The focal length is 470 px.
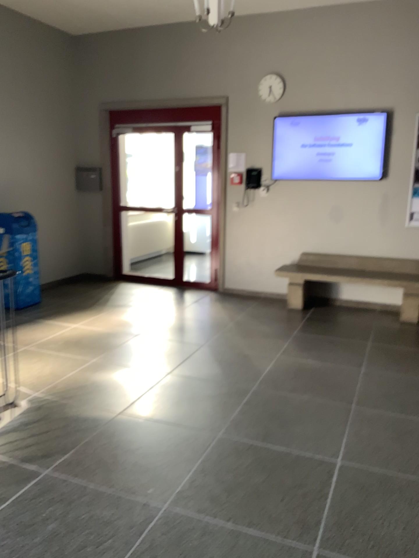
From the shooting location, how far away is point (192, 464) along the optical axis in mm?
2494

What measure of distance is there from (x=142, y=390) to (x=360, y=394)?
1548 mm

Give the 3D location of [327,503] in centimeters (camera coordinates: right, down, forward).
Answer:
(55, 106, 220)

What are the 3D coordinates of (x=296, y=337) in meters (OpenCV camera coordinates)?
(0.83, 0.58, 4.51)

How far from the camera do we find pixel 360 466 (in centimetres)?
249

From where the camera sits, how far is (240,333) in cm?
460

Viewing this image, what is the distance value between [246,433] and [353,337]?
7.02 feet

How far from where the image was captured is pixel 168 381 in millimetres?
3500

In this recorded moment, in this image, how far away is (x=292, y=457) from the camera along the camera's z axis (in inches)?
101

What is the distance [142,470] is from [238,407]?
875 millimetres

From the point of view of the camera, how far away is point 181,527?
6.68 ft

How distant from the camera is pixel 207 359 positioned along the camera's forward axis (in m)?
3.93

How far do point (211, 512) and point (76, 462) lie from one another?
2.66ft

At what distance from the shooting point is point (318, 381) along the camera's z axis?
3545 millimetres

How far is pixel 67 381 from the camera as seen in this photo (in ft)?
11.4

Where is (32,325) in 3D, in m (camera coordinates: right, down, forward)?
(-1.76, 0.47, 4.66)

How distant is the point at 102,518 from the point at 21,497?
0.44 metres
